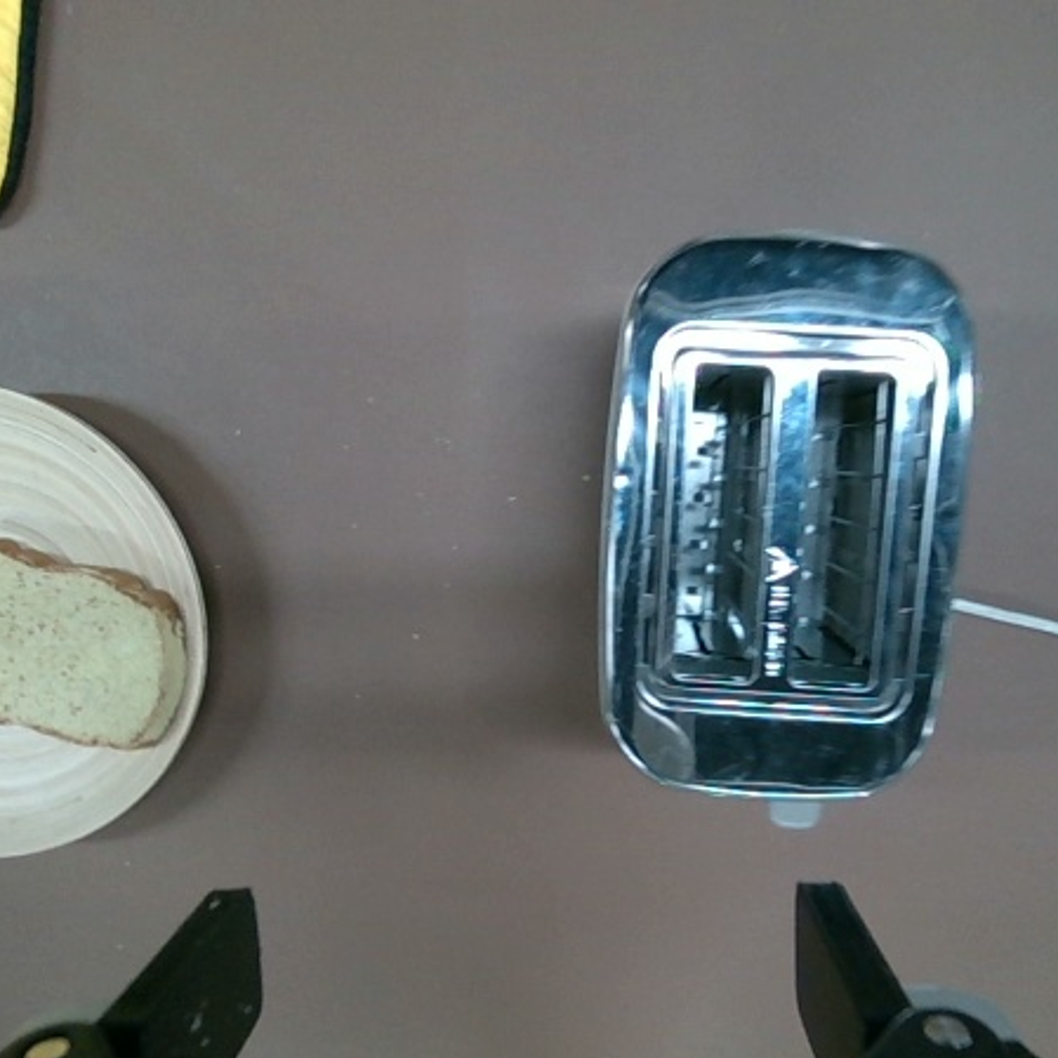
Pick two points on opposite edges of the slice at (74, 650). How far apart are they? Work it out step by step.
Physical size ~ 11.4 cm
Endpoints: (55, 735), (94, 568)
Apparent size = sqrt((94 - 55)**2 + (735 - 568)**2) = 171 px
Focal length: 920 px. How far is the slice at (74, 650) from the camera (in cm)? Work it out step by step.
Distance from the camera = focal length * physical size / apparent size = 920 * 11.4 / 171 = 61.3 cm
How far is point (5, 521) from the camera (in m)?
0.58
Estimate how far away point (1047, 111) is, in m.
0.53
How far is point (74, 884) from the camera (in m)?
0.63
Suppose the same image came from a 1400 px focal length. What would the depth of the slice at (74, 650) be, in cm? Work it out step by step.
Distance from the camera = focal length * physical size / apparent size = 1400 * 11.4 / 171 = 93.3 cm
